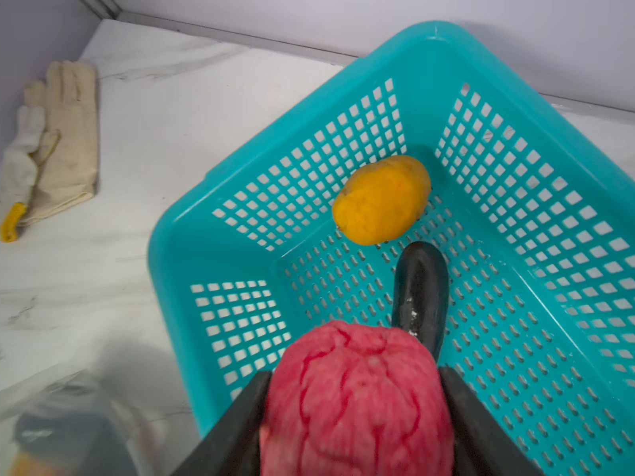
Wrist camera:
Q1. Does reaching the teal basket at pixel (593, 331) mean moving the hand left or right?
A1. right

Q2. to reach the dark eggplant at pixel (421, 280) do the jaws go right?
A2. yes

Q3. Is the dark eggplant at pixel (421, 280) beyond where the jaws end up after a 2.3 inches advance along their pointing direction?
A3. yes

Q4. The teal basket: how far in front of the fingers, along the direction the hand points? Give it in inches.
A4. 3.0 inches

